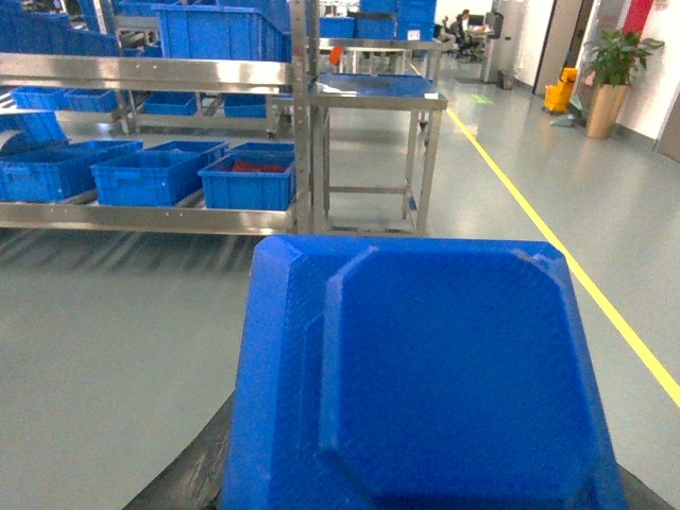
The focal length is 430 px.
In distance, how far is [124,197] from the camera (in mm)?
1748

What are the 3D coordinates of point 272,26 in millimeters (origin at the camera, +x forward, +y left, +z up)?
(1574, 290, 885)

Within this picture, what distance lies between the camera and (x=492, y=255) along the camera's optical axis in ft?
0.211

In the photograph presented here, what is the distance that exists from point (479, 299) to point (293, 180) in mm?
1844

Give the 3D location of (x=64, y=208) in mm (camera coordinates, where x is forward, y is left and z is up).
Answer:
(1713, 1153, 229)

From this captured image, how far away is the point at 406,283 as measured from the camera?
0.062 m

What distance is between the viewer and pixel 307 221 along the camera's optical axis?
1.875 m

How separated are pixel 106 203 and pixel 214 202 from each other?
1.491 feet

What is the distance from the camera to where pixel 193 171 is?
1.949 m

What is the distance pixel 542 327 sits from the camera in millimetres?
62

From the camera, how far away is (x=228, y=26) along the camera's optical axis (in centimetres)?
138.4

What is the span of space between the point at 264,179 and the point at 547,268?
1.692m

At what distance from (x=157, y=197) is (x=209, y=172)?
10.54 inches

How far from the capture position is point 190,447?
0.071 m

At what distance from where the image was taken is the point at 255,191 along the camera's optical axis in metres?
1.705

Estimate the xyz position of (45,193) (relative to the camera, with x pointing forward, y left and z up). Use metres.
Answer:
(1.761, 1.265, 0.297)
